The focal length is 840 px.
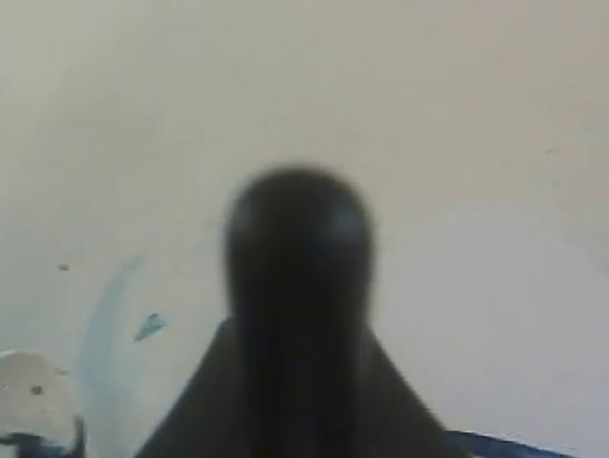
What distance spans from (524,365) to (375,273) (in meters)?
0.096

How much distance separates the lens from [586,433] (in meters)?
0.430

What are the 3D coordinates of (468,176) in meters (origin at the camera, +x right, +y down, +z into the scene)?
(0.100, -0.032, 0.513)

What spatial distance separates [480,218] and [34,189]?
1.000ft

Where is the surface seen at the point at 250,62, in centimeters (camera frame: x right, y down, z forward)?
(-3.9, -12.0, 59.6)

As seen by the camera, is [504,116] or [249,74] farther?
[249,74]

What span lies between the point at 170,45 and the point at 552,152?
0.945 feet

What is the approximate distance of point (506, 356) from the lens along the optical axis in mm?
456

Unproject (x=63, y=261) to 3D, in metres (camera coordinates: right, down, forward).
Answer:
(-0.158, 0.021, 0.548)

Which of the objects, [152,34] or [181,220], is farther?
[152,34]

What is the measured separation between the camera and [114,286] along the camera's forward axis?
20.88 inches

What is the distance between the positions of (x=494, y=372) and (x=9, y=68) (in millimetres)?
432

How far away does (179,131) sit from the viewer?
57.8 centimetres

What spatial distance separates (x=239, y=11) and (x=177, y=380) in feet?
0.934

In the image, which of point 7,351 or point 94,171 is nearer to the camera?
point 7,351

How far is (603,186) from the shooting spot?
0.491 meters

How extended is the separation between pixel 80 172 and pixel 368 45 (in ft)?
0.722

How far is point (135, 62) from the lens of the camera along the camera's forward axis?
0.620 m

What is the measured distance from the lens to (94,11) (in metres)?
0.656

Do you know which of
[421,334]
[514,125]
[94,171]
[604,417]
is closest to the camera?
[604,417]

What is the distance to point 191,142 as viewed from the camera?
0.572 metres

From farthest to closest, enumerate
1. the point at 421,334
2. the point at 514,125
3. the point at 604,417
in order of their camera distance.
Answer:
the point at 514,125 > the point at 421,334 > the point at 604,417

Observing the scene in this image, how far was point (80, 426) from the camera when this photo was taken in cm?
49.1
